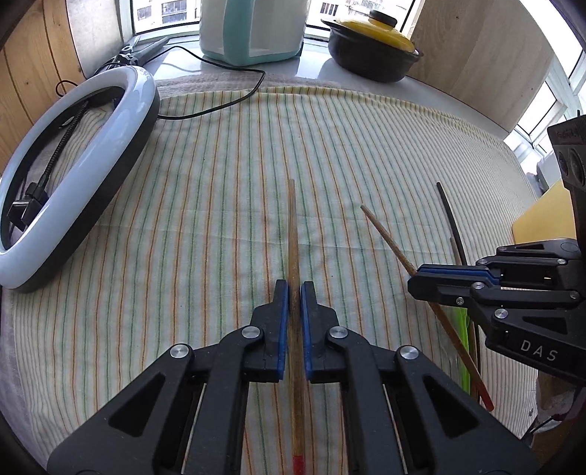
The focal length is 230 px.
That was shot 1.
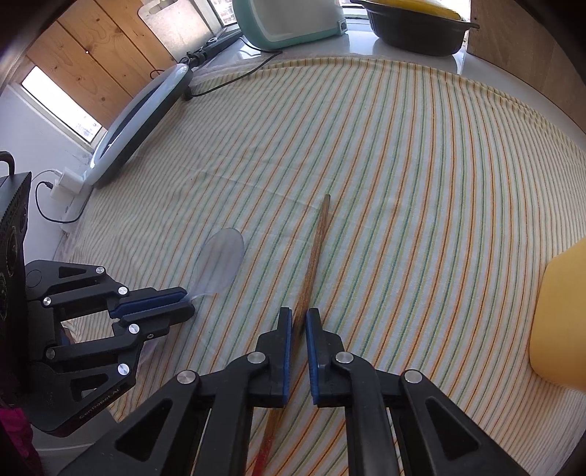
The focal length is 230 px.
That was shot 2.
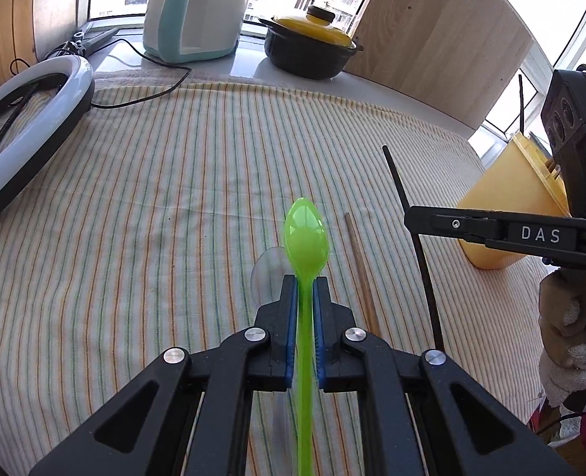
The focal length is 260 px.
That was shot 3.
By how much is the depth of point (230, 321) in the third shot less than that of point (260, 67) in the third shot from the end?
10.3 centimeters
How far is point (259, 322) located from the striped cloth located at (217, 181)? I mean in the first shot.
10.8 centimeters
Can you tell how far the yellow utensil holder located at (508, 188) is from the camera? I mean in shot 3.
19.3 centimeters
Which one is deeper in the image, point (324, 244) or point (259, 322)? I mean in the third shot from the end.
Point (324, 244)
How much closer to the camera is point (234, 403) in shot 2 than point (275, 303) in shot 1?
4.5 centimeters
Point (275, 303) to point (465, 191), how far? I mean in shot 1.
25.3 centimeters
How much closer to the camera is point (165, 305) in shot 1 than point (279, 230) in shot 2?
3.3 centimeters
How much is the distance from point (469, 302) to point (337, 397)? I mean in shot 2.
10.0 centimeters
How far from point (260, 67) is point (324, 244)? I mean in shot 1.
27.3 centimeters
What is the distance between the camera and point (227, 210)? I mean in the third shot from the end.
14.8 centimeters
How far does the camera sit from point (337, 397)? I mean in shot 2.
6.5 centimeters
